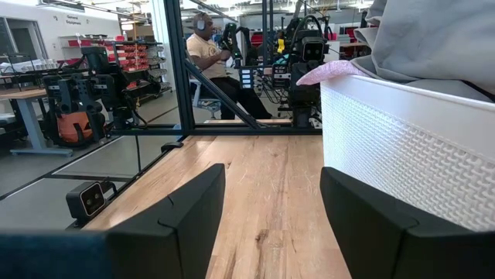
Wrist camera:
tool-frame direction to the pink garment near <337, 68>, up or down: up
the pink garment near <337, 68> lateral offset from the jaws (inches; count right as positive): 3.3
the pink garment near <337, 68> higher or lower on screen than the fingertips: higher
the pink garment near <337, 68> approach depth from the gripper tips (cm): 17.2
